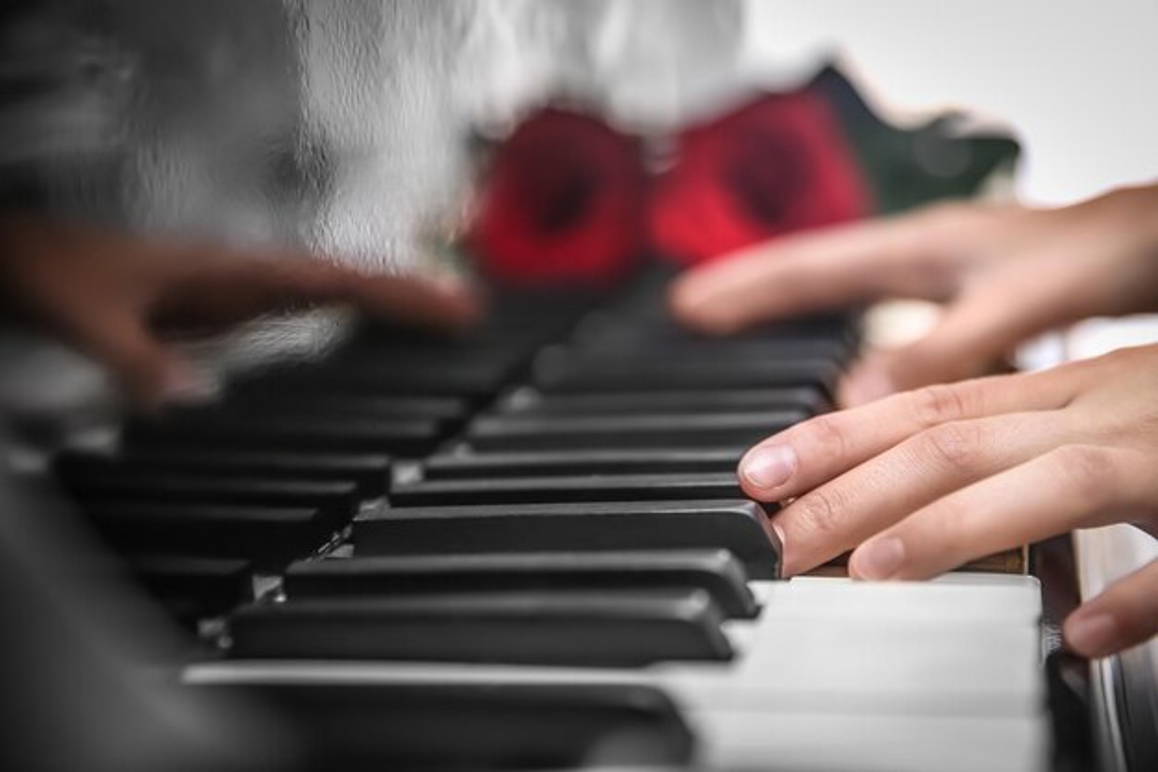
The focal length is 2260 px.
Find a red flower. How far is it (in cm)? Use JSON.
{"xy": [755, 180], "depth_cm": 76.3}
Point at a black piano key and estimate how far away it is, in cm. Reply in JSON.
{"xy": [489, 628], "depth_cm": 40.0}
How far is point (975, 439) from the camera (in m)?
0.45
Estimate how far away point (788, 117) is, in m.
0.75
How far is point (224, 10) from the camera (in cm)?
46.9
